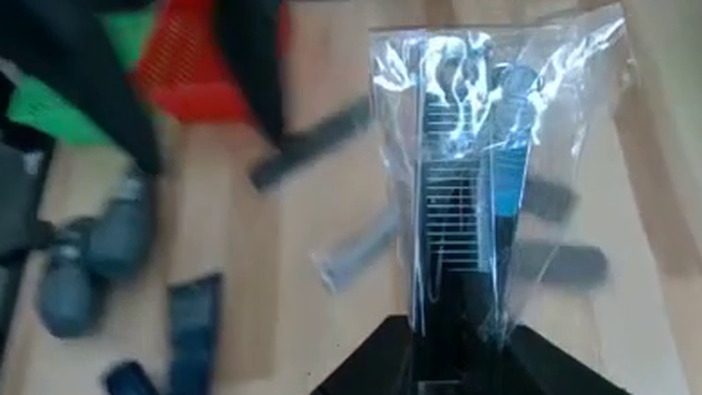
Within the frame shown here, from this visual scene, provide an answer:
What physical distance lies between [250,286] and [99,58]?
1.006 ft

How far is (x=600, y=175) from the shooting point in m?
0.406

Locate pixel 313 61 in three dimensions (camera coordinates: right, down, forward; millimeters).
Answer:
(-33, -123, 547)

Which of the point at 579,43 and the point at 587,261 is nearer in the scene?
the point at 579,43

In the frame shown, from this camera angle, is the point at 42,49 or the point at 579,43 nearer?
the point at 579,43

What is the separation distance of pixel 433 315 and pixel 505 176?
2.5 cm

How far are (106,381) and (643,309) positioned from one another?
362 millimetres

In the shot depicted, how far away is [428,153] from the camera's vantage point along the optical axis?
0.306ft

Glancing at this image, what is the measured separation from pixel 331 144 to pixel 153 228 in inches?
6.32

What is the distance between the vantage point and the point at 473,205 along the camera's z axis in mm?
92

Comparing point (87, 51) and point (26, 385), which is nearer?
point (87, 51)

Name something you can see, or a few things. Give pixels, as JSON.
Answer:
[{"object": "clear crinkly packet", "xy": [473, 131]}]

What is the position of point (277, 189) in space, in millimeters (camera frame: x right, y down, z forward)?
(-59, -6, 484)

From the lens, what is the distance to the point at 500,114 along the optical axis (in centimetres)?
9.0

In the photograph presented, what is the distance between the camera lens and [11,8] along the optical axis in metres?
0.162

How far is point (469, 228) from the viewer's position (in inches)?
3.65

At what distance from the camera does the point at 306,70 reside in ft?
1.788

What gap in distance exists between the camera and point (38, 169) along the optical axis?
22.74 inches
